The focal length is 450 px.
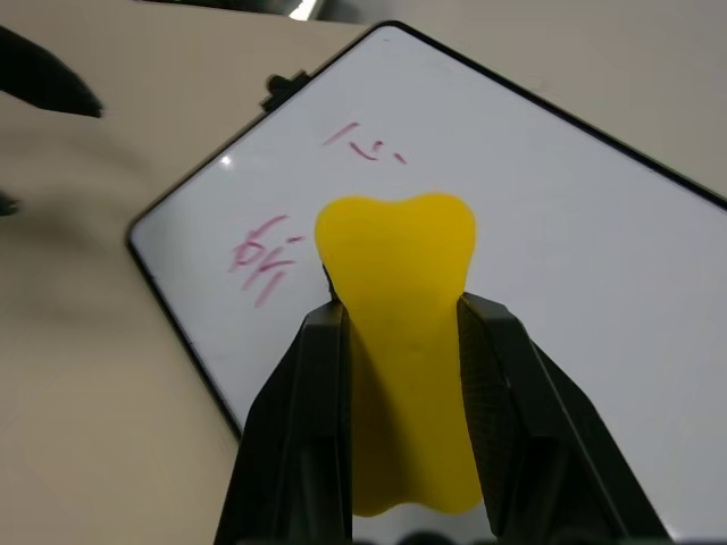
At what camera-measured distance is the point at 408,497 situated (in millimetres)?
87

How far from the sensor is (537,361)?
71 mm

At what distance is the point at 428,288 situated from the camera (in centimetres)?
9.6

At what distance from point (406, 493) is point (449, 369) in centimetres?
2.6

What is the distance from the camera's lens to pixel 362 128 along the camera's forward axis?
0.220 metres

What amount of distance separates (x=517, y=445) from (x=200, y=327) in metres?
0.161

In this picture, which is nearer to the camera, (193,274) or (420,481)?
(420,481)

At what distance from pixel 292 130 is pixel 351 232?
0.151 m

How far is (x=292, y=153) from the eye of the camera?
0.223 m

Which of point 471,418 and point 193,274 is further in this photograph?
point 193,274

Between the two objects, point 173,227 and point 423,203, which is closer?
point 423,203

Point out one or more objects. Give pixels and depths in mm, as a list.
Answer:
- eraser (400, 342): 93 mm

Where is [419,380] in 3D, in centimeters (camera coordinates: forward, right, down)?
(9.1, 1.3, 2.2)

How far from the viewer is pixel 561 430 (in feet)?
0.201

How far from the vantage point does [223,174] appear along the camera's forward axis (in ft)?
0.752

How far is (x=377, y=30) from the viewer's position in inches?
9.71

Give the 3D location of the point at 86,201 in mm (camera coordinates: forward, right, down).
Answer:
(242, -148, -39)

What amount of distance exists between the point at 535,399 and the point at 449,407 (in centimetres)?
2.8
